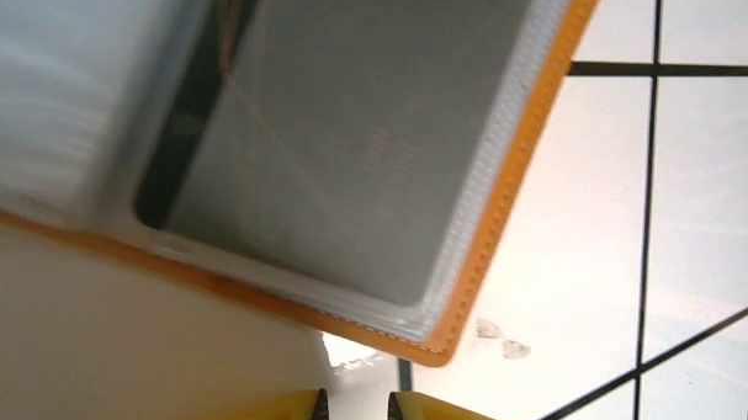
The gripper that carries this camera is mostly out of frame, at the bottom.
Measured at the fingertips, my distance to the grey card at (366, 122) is 56 millimeters.
